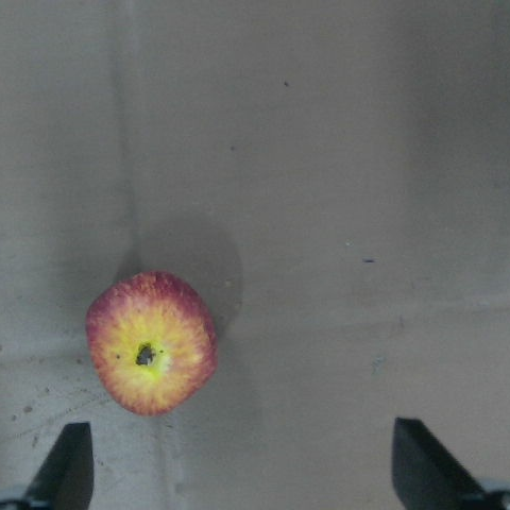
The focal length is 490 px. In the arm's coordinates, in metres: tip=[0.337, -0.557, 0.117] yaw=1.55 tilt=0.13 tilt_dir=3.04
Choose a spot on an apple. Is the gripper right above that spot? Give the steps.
Apple: pixel (152, 340)
Going straight down, the gripper lands at: (223, 361)
Gap right in the picture: about -0.034 m
Gap up in the picture: about 0.022 m
Picture right, in the arm's axes = (cos(yaw), sin(yaw)) = (cos(1.55), sin(1.55)) = (0.021, 1.000)
Picture up, in the arm's axes = (-sin(yaw), cos(yaw)) = (-1.000, 0.021)
Move = gap right * picture right + gap up * picture up = -0.034 * (0.021, 1.000) + 0.022 * (-1.000, 0.021) = (-0.023, -0.034) m
Target = tip + move = (0.337, -0.557) + (-0.023, -0.034) = (0.314, -0.591) m
Length of the move = sqrt((-0.023)^2 + (-0.034)^2) = 0.041 m
Lined up (within 0.02 m)? 0.041 >= 0.02, so no
